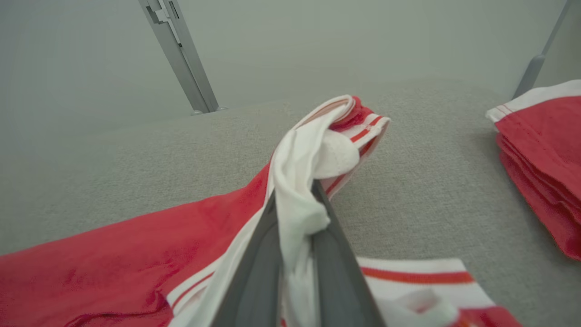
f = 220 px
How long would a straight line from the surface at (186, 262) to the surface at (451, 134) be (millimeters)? They're about 266 mm apart.
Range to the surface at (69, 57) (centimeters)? Approximately 51.6 cm.
